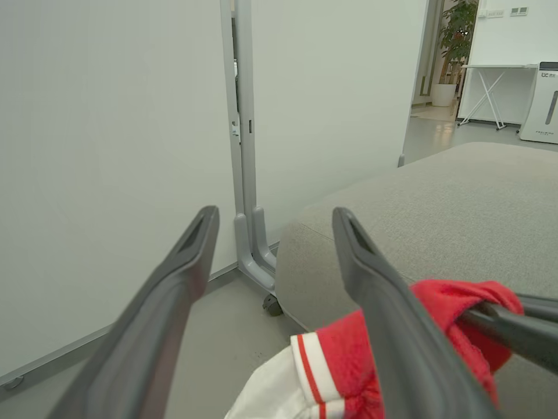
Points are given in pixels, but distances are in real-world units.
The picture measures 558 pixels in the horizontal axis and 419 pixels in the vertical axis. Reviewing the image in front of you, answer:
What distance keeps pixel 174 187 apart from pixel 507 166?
891 mm

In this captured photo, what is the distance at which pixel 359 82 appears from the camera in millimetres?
1012

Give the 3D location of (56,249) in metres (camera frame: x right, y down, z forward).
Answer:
(-0.439, 0.079, 0.535)

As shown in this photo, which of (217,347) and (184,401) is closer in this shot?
(184,401)

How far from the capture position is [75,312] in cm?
59.7

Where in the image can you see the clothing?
(336, 361)

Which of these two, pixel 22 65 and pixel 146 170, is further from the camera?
pixel 146 170

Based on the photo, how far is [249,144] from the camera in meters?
0.779

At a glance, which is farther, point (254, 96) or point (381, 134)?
point (381, 134)

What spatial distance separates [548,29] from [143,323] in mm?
4047

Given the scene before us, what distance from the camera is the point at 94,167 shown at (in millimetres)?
538

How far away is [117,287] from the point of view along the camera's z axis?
64.7 cm

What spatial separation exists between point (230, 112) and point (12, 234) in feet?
1.691

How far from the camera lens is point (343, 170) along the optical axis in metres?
1.115

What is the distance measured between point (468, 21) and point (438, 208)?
464.4 centimetres

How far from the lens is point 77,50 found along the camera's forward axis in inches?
18.14

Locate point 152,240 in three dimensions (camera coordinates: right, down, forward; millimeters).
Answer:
(-302, 73, 671)

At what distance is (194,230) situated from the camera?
0.306 feet
